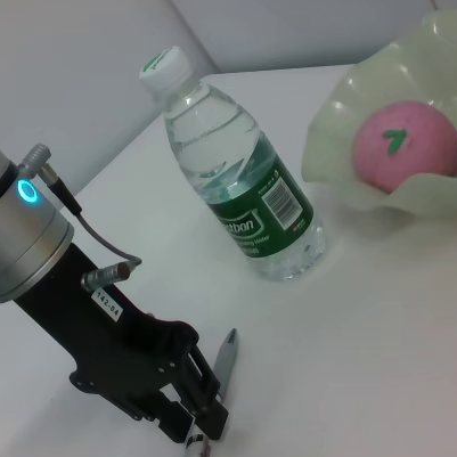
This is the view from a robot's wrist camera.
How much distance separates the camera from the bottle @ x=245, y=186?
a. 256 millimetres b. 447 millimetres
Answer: b.
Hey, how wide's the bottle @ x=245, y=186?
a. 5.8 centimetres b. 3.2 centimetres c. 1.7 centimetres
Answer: a.
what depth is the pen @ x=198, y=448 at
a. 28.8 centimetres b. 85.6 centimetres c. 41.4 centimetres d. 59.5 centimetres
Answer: c.
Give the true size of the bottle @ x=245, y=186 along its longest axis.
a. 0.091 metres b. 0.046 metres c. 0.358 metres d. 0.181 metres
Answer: d.
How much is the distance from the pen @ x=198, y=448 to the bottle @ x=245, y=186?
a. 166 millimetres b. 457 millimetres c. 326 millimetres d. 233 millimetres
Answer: a.
